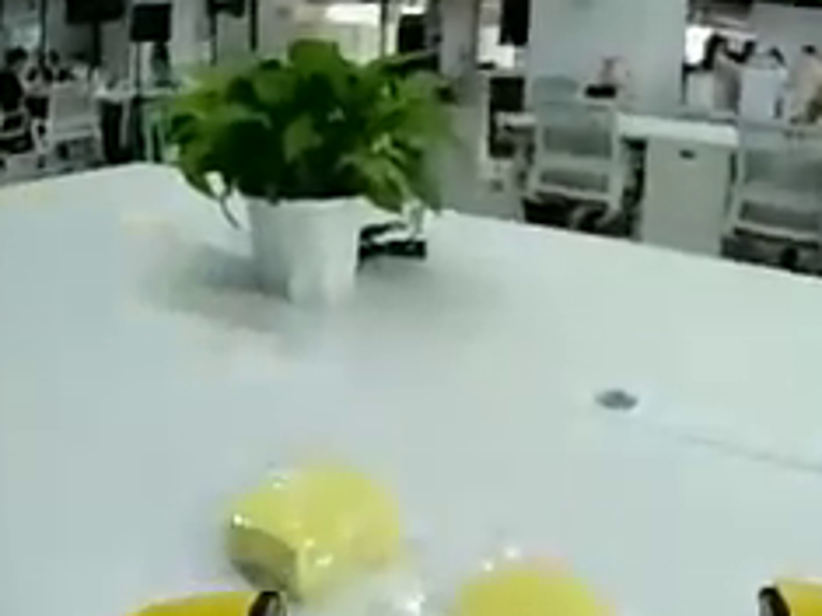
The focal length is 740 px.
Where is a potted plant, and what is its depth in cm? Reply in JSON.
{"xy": [313, 134], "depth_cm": 79.1}
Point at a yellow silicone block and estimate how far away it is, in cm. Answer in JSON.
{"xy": [320, 526], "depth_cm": 40.0}
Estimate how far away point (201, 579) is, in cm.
39.3
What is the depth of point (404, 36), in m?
5.594
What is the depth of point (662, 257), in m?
1.171
